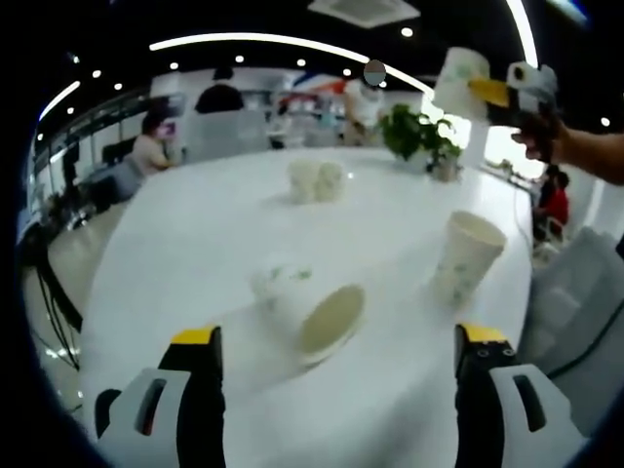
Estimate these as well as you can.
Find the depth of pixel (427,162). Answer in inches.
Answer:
approx. 32.2 inches
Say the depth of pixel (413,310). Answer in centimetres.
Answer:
approx. 20.6 centimetres
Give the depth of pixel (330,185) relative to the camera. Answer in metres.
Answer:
approx. 0.424 metres
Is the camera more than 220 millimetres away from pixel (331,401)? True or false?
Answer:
false
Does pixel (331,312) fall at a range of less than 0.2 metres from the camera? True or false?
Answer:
true
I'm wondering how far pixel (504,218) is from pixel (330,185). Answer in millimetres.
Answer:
approx. 575 millimetres
